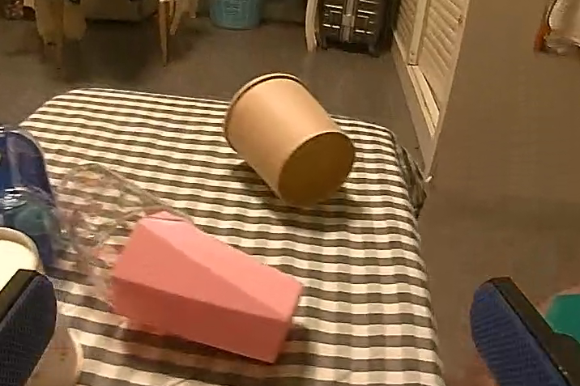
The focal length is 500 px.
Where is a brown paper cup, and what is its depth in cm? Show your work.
Pixel: (281, 131)
Endpoints: (243, 87), (333, 192)
Apparent size = √((333 − 243)² + (192 − 87)²) = 138 px
Actual size ≈ 11.7 cm
Distance from the camera = focal length × actual size / apparent size = 500 × 11.7 / 138 = 42.4 cm
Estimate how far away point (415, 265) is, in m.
0.34
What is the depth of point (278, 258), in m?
0.35
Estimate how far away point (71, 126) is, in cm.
50.1
